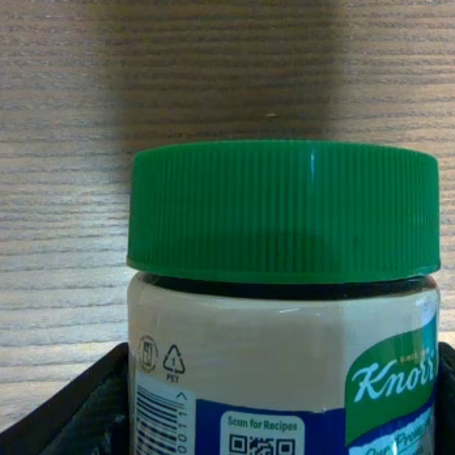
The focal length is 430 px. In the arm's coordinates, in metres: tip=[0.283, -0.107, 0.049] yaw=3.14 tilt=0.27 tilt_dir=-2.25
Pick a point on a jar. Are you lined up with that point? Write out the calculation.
Jar: at (284, 228)
Where the gripper would land: (251, 271)
Error right in the picture ≈ -0.003 m
Error up in the picture ≈ 0.039 m
Picture right, in the arm's axes = (cos(yaw), sin(yaw)) = (cos(3.14), sin(3.14)) = (-1.000, 0.002)
Picture up, in the arm's axes = (-sin(yaw), cos(yaw)) = (-0.002, -1.000)
Move = error right * picture right + error up * picture up = -0.003 * (-1.000, 0.002) + 0.039 * (-0.002, -1.000) = (0.003, -0.039) m
New position = tip + move = (0.283, -0.107) + (0.003, -0.039) = (0.286, -0.146) m
Length of the move = sqrt(0.003^2 + (-0.039)^2) = 0.039 m
Lined up (within 0.02 m)? 0.039 >= 0.02, so no
